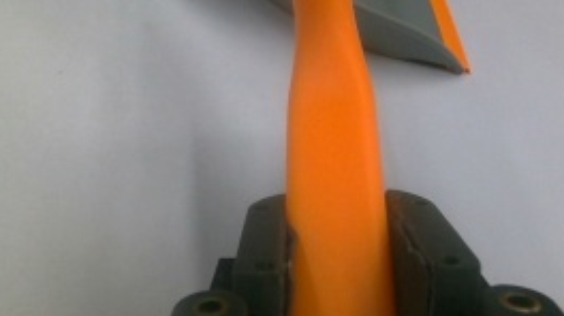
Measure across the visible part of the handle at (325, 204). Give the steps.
Real span ~ 2.0 cm
Endpoints: (287, 205), (385, 204)
Apparent span = sqrt((385 - 287)**2 + (205 - 204)**2) = 98 px
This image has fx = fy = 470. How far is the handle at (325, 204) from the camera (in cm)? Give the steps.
Depth = focal length * real span / apparent span = 470 * 2.0 / 98 = 9.6 cm
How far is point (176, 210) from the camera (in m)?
0.159
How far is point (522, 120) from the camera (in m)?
0.231
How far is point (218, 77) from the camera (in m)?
0.194
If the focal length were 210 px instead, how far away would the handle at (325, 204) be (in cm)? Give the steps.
Depth = focal length * real span / apparent span = 210 * 2.0 / 98 = 4.3 cm
